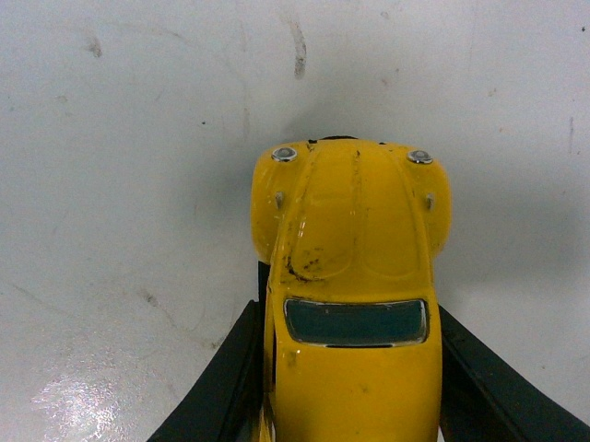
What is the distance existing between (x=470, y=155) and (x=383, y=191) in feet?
0.17

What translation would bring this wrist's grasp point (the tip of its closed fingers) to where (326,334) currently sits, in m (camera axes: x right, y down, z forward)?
(-0.002, -0.001, -0.029)

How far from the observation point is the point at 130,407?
0.352ft

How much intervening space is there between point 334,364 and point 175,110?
0.248ft

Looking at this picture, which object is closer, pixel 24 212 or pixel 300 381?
pixel 300 381

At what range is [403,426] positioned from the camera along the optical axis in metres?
0.07

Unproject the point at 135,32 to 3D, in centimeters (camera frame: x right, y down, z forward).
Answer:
(-4.2, -5.1, 9.6)

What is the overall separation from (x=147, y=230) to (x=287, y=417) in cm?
6.1

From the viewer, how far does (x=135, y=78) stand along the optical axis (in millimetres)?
97

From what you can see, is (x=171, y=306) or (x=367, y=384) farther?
(x=171, y=306)

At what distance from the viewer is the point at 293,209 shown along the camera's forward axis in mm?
78

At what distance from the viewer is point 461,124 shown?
11.0 cm

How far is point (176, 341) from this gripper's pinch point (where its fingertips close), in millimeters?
44

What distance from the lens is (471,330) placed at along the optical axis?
0.391ft

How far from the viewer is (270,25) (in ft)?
0.33

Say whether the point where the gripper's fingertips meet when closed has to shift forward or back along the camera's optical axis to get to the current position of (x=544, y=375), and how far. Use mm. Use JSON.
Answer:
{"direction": "forward", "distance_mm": 23}

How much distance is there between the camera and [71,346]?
0.10 m

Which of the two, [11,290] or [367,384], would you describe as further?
[11,290]

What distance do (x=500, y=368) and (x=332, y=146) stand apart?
57 millimetres

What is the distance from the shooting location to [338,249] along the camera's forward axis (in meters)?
0.08

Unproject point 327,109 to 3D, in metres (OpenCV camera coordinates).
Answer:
(0.009, -0.033, 0.104)

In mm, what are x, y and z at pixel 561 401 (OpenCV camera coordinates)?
(93, 62, 127)

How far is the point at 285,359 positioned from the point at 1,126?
0.10 metres

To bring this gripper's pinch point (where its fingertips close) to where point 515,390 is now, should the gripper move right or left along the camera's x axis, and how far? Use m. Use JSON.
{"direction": "right", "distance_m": 0.032}

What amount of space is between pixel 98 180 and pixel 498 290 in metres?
0.12
